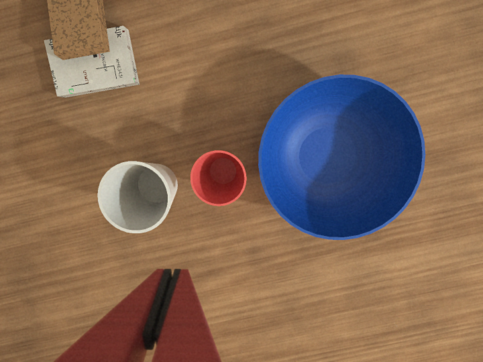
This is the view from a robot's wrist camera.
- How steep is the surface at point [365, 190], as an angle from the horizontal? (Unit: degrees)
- 45°.
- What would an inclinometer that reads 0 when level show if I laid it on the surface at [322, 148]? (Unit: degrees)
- 0°.
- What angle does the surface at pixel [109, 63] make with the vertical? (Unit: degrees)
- 90°.
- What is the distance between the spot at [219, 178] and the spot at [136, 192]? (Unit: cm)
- 10 cm.
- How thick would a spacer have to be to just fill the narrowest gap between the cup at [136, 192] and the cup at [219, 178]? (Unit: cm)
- 2 cm.
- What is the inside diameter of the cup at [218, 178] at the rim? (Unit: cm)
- 5 cm.
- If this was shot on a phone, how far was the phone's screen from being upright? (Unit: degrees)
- 82°.
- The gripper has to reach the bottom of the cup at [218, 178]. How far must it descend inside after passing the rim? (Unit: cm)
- 7 cm.
